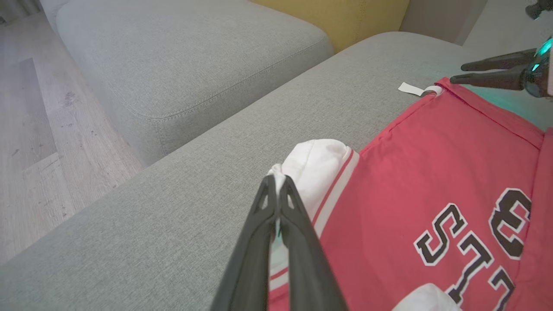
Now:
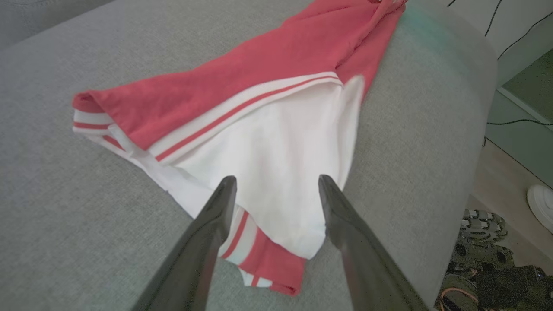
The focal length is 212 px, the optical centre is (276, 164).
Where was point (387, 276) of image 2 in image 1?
on the gripper
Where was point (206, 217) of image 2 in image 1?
on the gripper
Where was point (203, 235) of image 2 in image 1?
on the gripper
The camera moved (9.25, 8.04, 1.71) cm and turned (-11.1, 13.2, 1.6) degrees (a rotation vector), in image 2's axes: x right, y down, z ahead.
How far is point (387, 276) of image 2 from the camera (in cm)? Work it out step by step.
In image 1: it moves with the camera, so can't triangulate
Estimated depth ≈ 5.9 cm
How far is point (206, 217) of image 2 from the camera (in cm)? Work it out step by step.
In image 1: it moves with the camera, so can't triangulate
Estimated depth ≈ 7.8 cm
